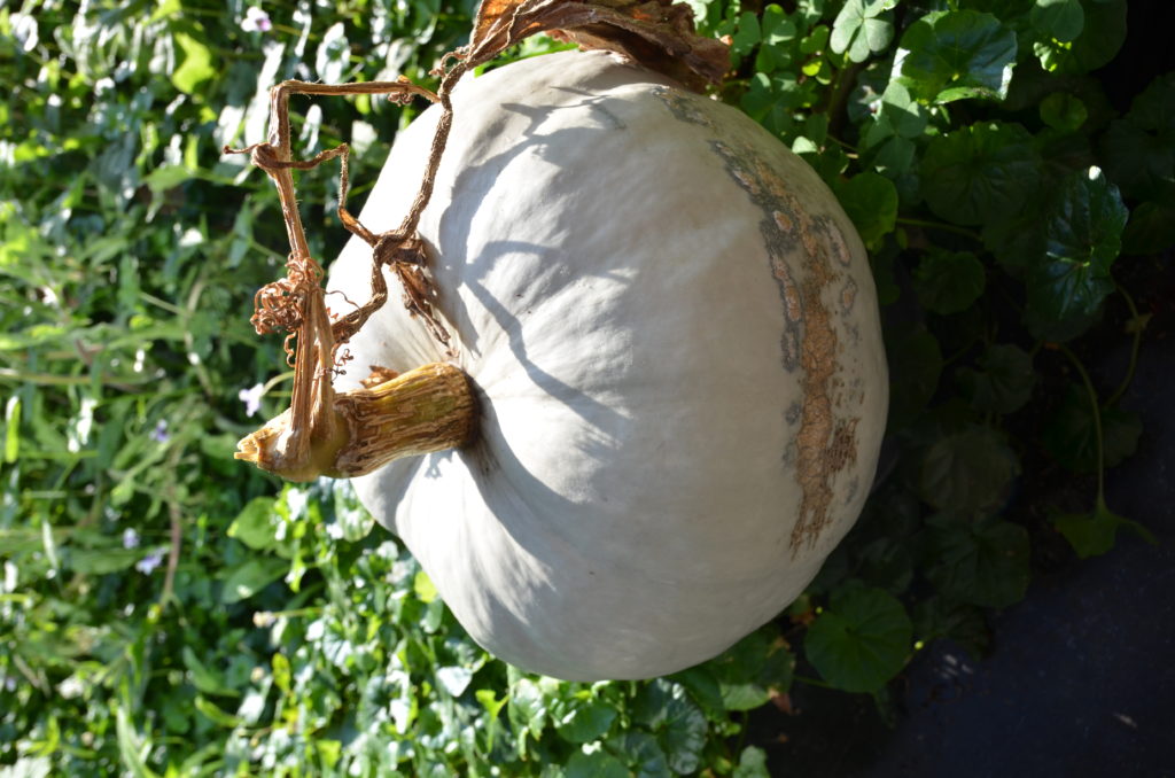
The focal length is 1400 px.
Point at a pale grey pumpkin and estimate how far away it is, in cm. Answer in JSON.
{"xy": [624, 367], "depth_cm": 48.7}
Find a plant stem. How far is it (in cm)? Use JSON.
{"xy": [1096, 420], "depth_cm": 62.5}
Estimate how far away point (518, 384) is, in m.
0.52
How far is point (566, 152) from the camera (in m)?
0.51
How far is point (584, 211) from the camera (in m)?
0.50
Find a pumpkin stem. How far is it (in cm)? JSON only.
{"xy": [372, 426], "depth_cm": 52.3}
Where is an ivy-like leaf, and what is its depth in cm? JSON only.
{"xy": [1079, 248], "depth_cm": 55.7}
